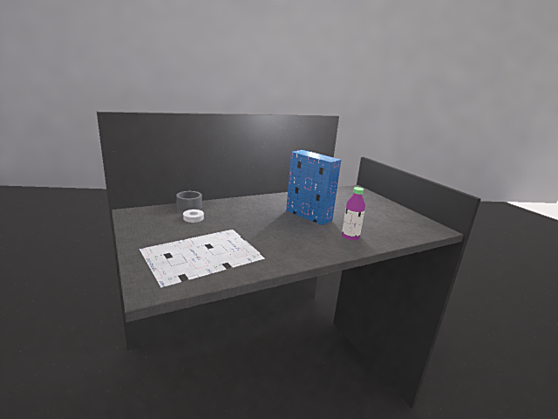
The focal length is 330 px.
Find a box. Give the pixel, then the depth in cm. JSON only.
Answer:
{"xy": [312, 186], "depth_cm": 118.8}

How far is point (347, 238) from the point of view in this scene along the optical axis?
3.642 feet

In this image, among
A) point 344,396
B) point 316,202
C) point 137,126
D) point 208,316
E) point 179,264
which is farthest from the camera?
point 208,316

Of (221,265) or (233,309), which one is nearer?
(221,265)

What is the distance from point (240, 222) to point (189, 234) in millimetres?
190

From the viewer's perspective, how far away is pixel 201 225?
3.698ft

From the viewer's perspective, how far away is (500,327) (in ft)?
6.946

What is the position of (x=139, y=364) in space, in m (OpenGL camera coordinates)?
(-0.694, -0.772, -1.661)

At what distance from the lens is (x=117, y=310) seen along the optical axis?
2010mm

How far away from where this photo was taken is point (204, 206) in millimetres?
1286

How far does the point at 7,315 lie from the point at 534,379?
292.2cm

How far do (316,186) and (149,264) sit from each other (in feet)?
1.977

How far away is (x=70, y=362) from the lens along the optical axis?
1.640 meters

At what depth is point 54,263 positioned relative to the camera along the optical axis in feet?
7.947

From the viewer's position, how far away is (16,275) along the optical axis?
2256 mm

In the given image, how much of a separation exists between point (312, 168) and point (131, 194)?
819 millimetres

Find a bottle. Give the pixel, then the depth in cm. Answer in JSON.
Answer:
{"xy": [354, 216], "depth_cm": 107.5}

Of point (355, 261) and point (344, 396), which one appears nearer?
point (355, 261)

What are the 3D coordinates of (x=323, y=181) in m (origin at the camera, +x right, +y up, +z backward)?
(0.152, 0.098, -1.152)
